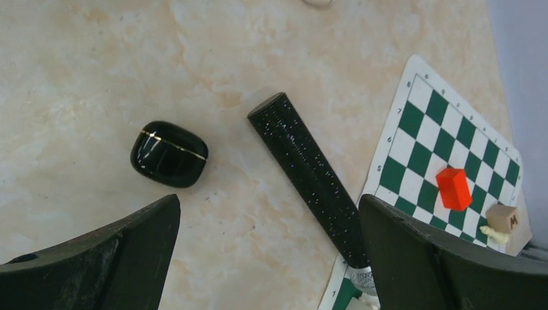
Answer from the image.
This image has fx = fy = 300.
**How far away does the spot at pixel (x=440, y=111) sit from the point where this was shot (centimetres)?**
39.4

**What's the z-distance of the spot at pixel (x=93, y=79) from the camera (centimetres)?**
21.6

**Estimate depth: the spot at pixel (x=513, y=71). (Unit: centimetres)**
46.6

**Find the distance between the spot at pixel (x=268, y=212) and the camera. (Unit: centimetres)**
28.4

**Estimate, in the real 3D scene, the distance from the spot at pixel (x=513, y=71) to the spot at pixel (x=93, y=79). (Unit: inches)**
22.6

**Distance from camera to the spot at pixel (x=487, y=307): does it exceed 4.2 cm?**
yep

